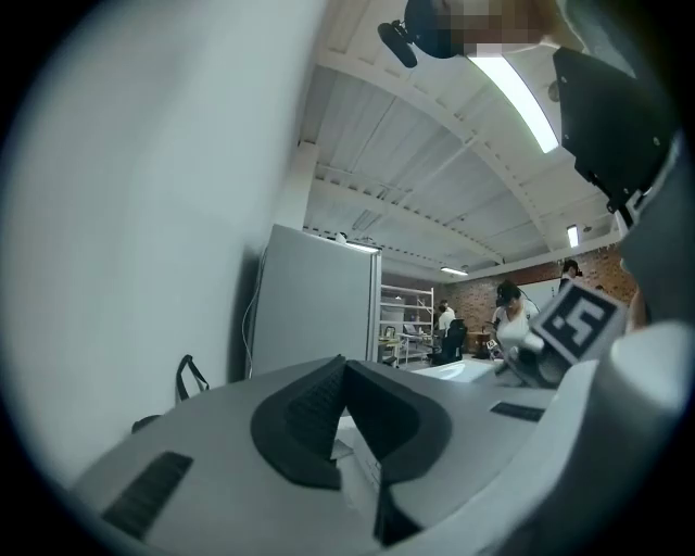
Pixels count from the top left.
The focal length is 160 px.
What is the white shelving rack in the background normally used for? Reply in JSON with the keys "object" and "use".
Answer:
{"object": "shelving rack", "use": "storing and organising items"}
Now determine: the grey partition seen at (x=316, y=316) or the spot at (x=452, y=294), which is farther from the camera? Reply in plain English.
Answer:
The farther one is the spot at (x=452, y=294).
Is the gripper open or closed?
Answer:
The gripper's jaws are open at the near end, with their far tips close together.
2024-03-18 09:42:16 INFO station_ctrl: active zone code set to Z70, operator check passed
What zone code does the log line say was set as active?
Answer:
The active zone code was set to Z70.
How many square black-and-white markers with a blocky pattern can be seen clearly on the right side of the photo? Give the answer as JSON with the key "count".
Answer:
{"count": 1}
